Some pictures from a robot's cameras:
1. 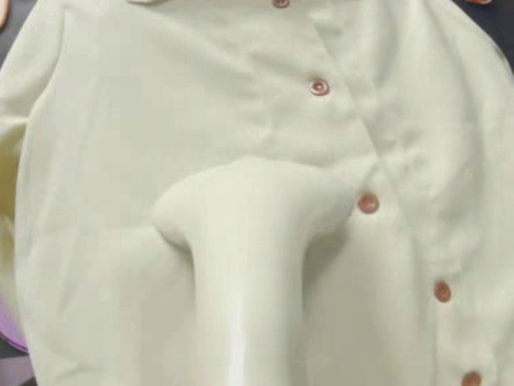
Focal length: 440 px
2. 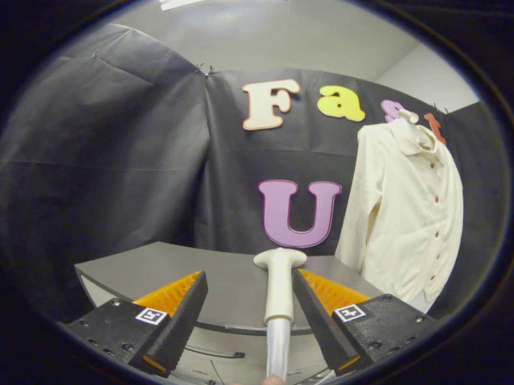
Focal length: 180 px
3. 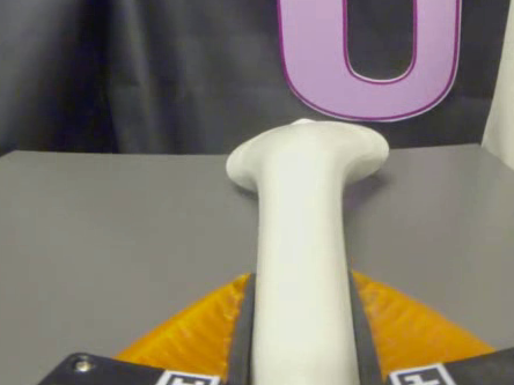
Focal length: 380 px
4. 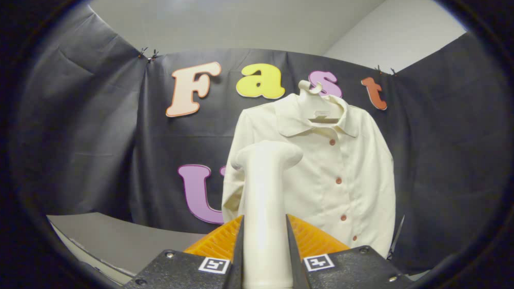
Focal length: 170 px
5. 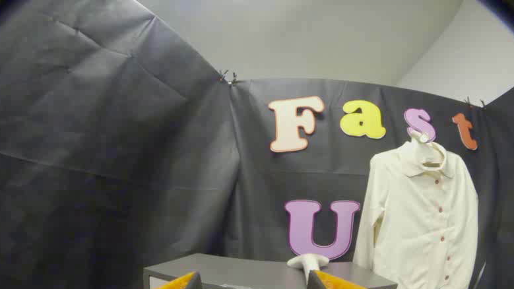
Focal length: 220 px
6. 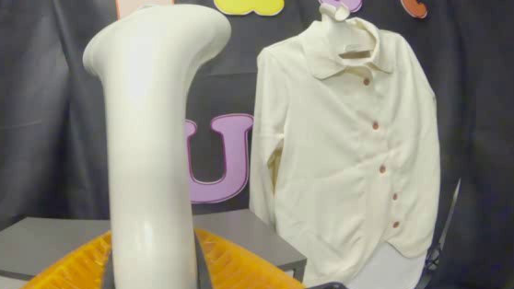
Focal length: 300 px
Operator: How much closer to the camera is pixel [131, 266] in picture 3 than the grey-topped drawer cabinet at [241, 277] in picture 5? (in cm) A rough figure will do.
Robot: 17
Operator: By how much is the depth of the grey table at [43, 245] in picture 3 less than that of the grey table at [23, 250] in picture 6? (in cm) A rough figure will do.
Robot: 14
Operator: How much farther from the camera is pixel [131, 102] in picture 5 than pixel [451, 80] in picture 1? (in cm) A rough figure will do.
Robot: 17
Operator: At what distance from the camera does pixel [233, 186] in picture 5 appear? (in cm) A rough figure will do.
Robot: 83
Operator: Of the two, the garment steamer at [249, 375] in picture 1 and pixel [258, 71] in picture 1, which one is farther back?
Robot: pixel [258, 71] in picture 1
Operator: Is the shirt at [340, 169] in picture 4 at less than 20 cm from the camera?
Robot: no
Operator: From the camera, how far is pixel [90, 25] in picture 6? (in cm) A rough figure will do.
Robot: 74
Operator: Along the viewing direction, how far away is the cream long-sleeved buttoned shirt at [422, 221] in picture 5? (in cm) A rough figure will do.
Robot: 42
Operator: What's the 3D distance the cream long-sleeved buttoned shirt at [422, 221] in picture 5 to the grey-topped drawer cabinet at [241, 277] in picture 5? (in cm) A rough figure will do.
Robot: 50
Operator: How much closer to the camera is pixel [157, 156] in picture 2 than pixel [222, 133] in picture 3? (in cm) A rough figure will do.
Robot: 16
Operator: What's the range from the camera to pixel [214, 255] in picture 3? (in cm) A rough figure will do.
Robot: 20
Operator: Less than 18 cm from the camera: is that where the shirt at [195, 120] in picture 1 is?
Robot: no
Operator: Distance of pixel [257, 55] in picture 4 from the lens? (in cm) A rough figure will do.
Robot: 85
